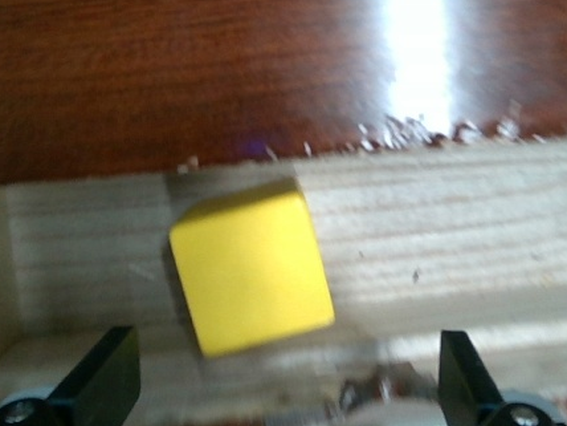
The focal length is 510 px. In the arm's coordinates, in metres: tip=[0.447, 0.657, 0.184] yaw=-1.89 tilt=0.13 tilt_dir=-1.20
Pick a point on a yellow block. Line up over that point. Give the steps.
Yellow block: at (243, 247)
Going straight down, the gripper lands at: (291, 319)
Error right in the picture ≈ -0.016 m
Error up in the picture ≈ 0.027 m
Picture right, in the arm's axes = (cos(yaw), sin(yaw)) = (cos(-1.89), sin(-1.89)) = (-0.314, -0.949)
Picture up, in the arm's axes = (-sin(yaw), cos(yaw)) = (0.949, -0.314)
Move = error right × picture right + error up × picture up = -0.016 × (-0.314, -0.949) + 0.027 × (0.949, -0.314) = (0.031, 0.007) m
Goal = tip + move = (0.447, 0.657) + (0.031, 0.007) = (0.478, 0.664) m
Distance to move = √(0.031² + 0.007²) = 0.032 m
Already lined up (within 0.02 m)? 0.032 ≥ 0.02, so no
